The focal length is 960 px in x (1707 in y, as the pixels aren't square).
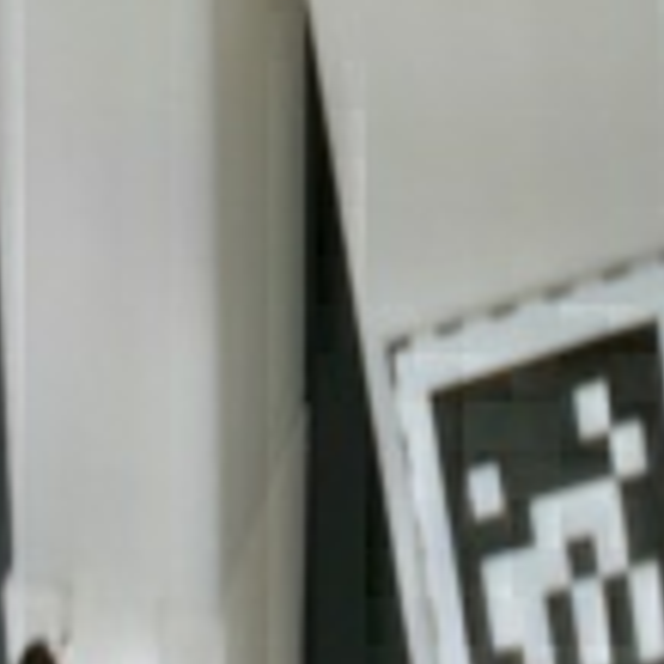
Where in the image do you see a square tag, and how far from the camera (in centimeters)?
(557, 520), 8.2 centimeters

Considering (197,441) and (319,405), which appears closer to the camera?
(197,441)

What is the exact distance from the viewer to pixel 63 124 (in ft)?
0.28

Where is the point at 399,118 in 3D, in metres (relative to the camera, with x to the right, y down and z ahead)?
(0.005, -0.010, 0.078)

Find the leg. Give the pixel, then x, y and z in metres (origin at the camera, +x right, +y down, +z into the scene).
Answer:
(466,63), at (0.011, -0.012, 0.076)

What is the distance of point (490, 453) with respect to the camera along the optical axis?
0.271ft

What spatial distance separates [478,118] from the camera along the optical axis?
77 millimetres

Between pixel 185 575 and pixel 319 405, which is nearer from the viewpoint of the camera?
pixel 185 575

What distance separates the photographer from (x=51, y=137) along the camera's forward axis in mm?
86

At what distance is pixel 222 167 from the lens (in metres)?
0.09

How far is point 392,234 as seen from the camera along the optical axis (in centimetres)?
8.1

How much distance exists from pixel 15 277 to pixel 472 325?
0.135 feet

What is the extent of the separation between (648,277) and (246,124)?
0.04 metres

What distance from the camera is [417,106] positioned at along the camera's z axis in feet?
0.26

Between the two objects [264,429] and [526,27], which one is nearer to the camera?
[526,27]

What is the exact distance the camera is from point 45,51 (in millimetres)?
85

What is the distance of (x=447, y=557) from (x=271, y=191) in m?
0.03

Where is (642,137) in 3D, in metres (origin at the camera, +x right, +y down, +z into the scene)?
(0.025, -0.009, 0.074)
